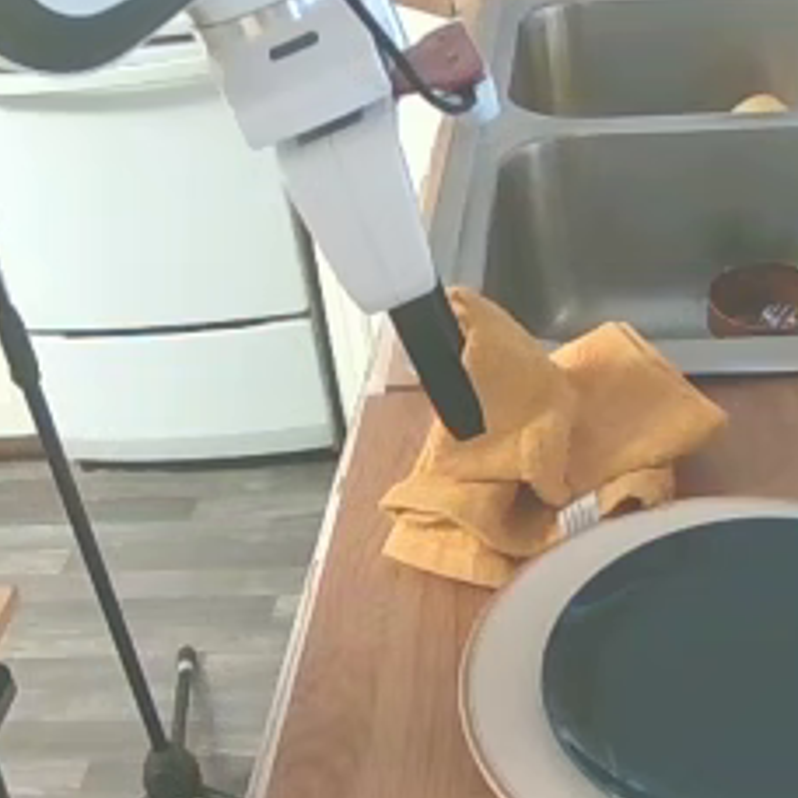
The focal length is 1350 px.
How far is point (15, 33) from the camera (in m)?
0.516
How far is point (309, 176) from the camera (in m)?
0.548
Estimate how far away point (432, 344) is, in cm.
62.8
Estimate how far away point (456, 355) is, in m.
0.634
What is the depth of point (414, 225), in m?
0.555
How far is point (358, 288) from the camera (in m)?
0.563
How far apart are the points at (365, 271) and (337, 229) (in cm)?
2.1
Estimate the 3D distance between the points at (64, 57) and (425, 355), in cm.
20.7
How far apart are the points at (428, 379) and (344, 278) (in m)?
0.095
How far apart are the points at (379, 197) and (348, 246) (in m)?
0.024
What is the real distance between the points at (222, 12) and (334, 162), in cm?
8.7
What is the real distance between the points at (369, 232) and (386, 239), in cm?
0.8
